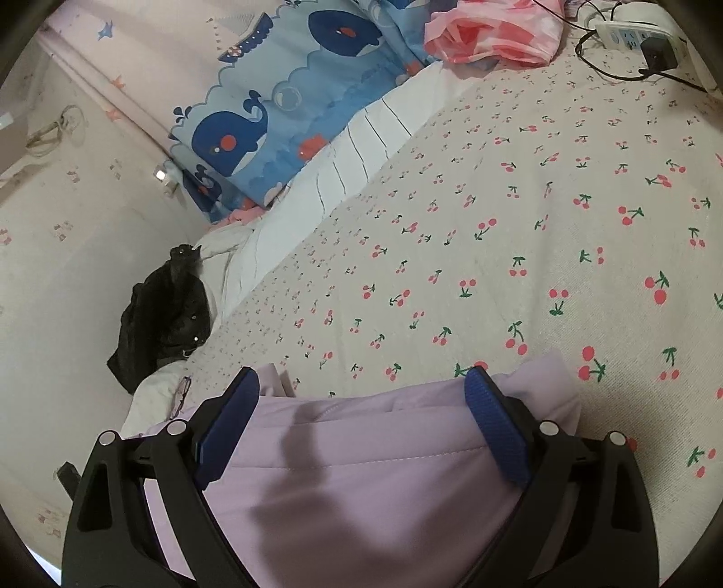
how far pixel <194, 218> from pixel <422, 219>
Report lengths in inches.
45.2
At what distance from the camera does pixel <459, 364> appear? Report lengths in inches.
5.6
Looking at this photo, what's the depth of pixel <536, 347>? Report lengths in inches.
4.4
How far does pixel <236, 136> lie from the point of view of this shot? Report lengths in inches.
27.9
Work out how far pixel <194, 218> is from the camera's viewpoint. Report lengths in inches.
40.9
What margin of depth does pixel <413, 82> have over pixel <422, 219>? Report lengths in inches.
8.2
